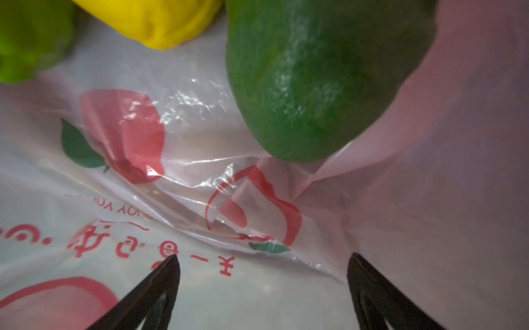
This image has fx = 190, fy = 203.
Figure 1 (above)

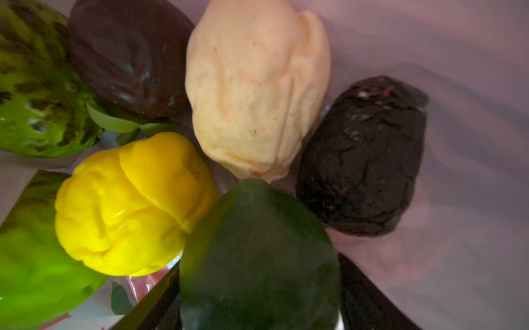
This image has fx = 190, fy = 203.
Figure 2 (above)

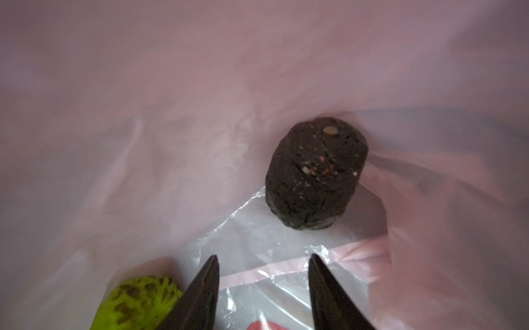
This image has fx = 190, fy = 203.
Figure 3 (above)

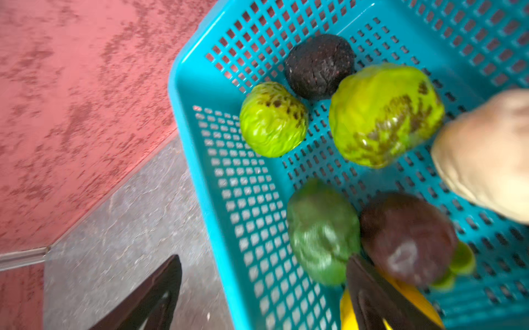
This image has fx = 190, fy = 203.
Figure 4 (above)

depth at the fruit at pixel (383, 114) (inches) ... 4.9
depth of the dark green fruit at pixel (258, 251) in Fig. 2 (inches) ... 2.6
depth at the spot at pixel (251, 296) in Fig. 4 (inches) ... 5.2
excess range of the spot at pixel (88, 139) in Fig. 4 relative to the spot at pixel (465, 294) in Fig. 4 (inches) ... 6.6
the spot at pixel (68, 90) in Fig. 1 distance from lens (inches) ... 3.8
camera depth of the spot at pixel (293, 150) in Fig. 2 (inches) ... 3.6
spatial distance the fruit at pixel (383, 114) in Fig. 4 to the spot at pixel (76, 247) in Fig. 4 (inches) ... 28.8
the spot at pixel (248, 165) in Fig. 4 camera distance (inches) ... 8.3
